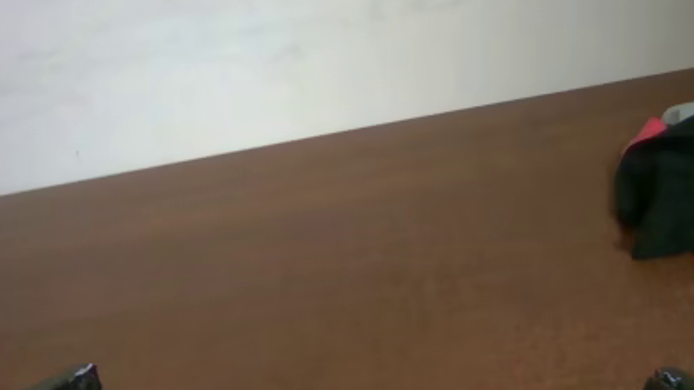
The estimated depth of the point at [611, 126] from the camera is 51 cm.
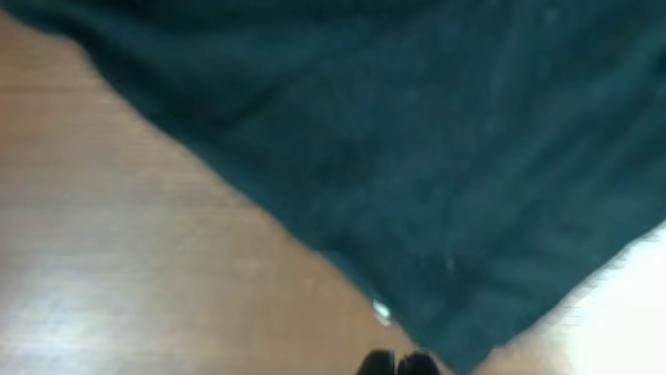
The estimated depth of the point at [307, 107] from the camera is 19 cm.
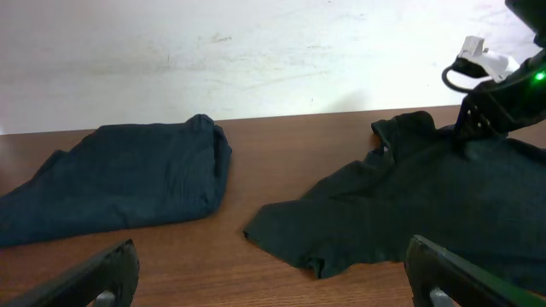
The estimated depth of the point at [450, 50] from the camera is 58 cm.
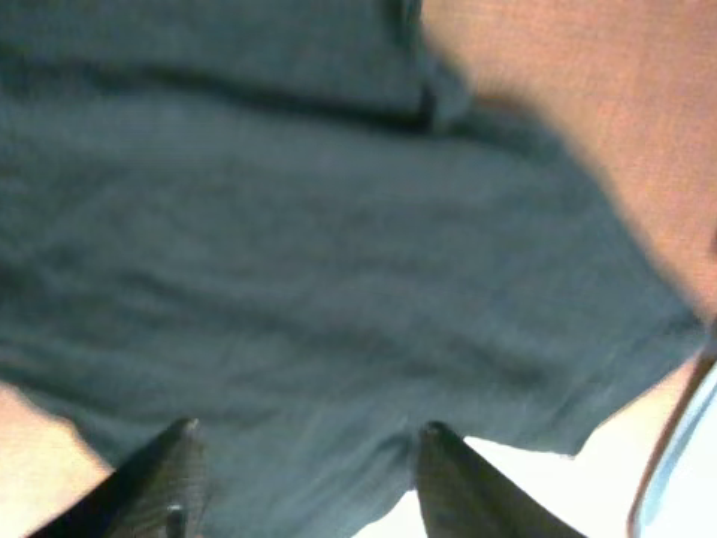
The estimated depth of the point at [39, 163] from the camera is 22 cm.
